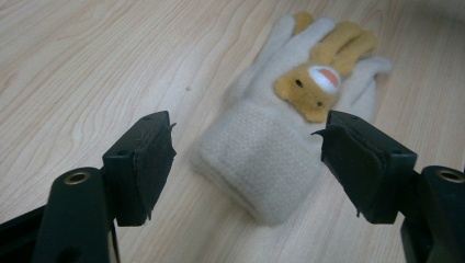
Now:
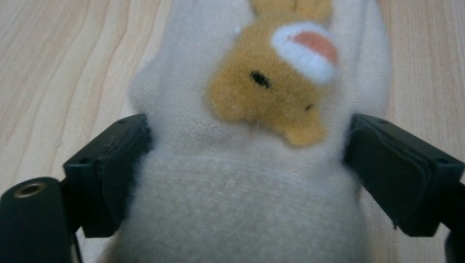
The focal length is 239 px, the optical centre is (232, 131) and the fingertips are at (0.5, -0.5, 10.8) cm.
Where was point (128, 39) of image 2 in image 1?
[237, 46]
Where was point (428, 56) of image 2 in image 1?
[397, 118]
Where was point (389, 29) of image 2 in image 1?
[383, 95]
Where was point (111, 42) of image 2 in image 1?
[227, 43]
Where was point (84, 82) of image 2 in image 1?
[208, 61]
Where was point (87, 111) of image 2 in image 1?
[207, 76]
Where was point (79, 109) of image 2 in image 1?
[203, 74]
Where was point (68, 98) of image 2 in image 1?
[197, 66]
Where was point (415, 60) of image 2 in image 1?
[390, 117]
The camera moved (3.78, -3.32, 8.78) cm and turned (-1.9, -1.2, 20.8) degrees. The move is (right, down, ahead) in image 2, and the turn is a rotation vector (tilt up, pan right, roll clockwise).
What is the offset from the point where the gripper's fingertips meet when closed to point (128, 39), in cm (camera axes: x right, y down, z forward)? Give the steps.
Same point in image 1: (237, 46)
Lens distortion: small
Without the rotation = (237, 46) rotated by (1.9, 1.2, -20.8) degrees = (210, 40)
Parallax in x = 210 - 128 = 82 px
Pixels from centre = 210 - 232 = -22 px
Depth = (focal length × move right - pixels from centre × move ahead) / parallax = (239 × 3.78 - (-22) × 8.78) / 82 = (903.42 - (-193.16)) / 82 = 1096.58 / 82 = 13.4 cm
Right of the camera = (x - centre x) × depth / focal length = (128 - 232) × 13.4 / 239 = -5.8 cm
Down from the camera = (y - centre y) × depth / focal length = (39 - 131) × 13.4 / 239 = -5.2 cm
Offset = (right, down, depth) - fingertips = (-5.8, -5.2, 13.4) - (0.5, -0.5, 10.8) = (-6.3, -4.7, 2.6) cm
Would closing now pinch that exact spot? no
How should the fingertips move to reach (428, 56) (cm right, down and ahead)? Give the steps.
Same point in image 1: (397, 118)
Lens distortion: small
Without the rotation = (397, 118) rotated by (1.9, 1.2, -20.8) degrees = (388, 50)
Parallax in x = 388 - 428 = -40 px
Pixels from centre = 388 - 232 = 156 px
Depth = (focal length × move right - pixels from centre × move ahead) / parallax = (239 × 3.78 - 156 × 8.78) / (-40) = (903.42 - 1369.68) / (-40) = -466.26 / (-40) = 11.7 cm
Right of the camera = (x - centre x) × depth / focal length = (428 - 232) × 11.7 / 239 = 9.6 cm
Down from the camera = (y - centre y) × depth / focal length = (56 - 131) × 11.7 / 239 = -3.7 cm
Offset = (right, down, depth) - fingertips = (9.6, -3.7, 11.7) - (0.5, -0.5, 10.8) = (9.1, -3.2, 0.9) cm
Would closing now pinch that exact spot? no
